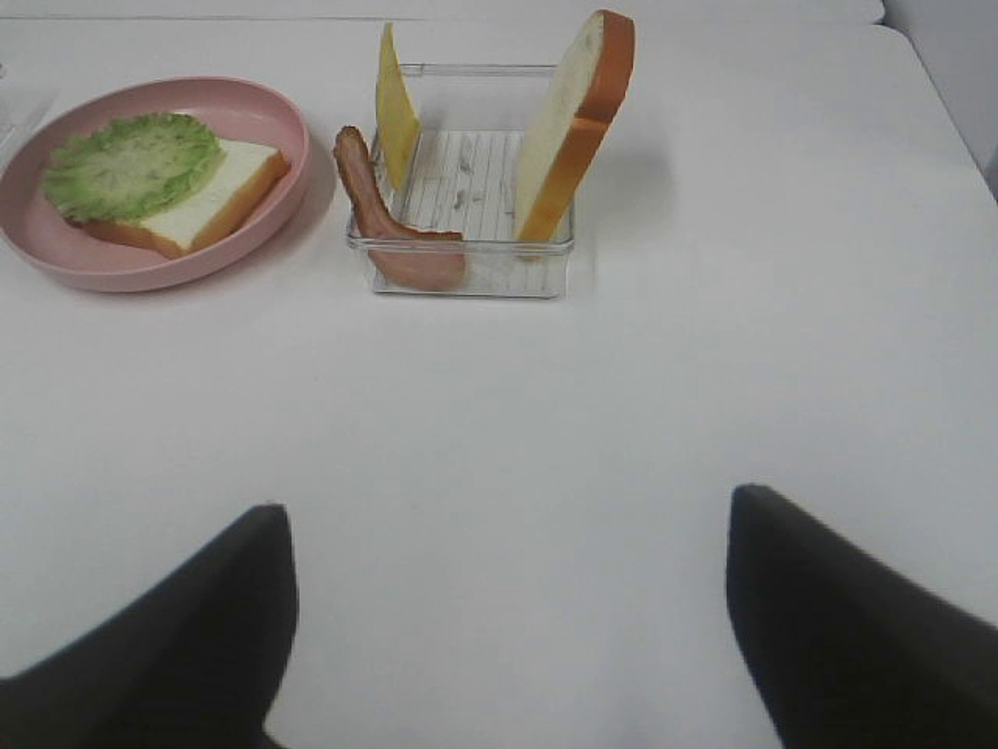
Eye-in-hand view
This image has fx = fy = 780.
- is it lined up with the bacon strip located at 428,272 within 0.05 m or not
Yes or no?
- No
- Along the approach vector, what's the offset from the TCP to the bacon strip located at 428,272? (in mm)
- About 351 mm along the axis.
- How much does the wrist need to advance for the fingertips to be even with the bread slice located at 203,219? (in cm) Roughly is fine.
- 39 cm in the pointing direction.
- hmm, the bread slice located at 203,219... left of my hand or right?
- Left, I think.
